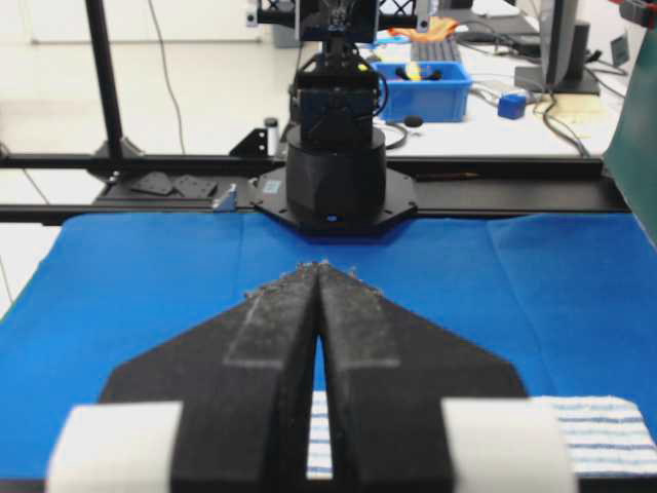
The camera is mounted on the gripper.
distance from the black rail located at <513, 195> to the spot at pixel <158, 452> is roughly 0.844 meters
The depth of the spot at pixel <463, 425> is 0.077 meters.
The distance from the spot at pixel <463, 425> to the spot at pixel <593, 347> is 0.582 meters.
The spot at pixel <416, 264> lies at a distance from the spot at pixel <134, 397> of about 0.654 meters.
From the viewpoint of this photo, the spot at pixel <40, 438> is 0.078 meters away.
Going straight from the spot at pixel <318, 232> to the spot at pixel <40, 438> covers 0.685 meters.
The black rail located at <513, 195> is more remote from the camera than the spot at pixel <416, 264> by 0.148 meters.
